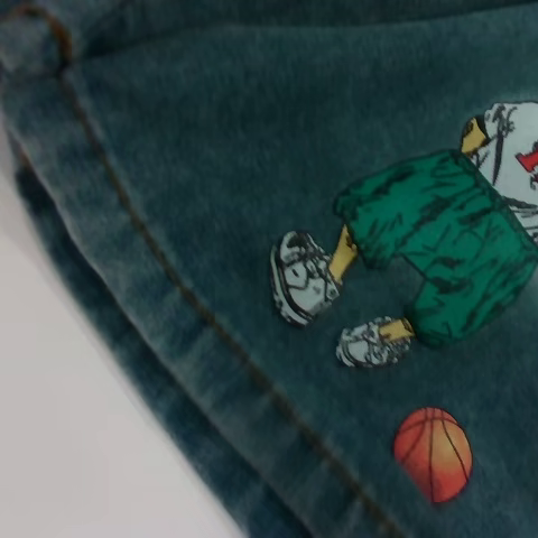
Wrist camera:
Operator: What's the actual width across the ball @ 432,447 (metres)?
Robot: Roughly 0.03 m
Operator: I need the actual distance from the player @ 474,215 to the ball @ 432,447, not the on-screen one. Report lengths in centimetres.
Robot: Roughly 8 cm
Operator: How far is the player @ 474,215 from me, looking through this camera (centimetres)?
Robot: Roughly 23 cm
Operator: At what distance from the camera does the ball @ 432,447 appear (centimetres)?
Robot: Roughly 21 cm
